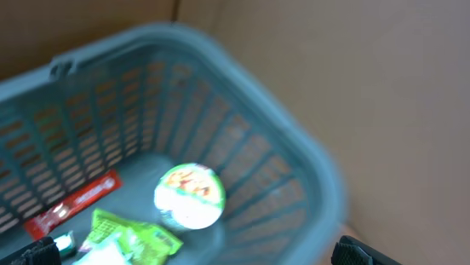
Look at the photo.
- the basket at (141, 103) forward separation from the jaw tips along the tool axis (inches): 12.7
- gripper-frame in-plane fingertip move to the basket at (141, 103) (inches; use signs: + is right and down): (-3.2, 1.5)
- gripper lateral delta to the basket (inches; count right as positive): -3.2
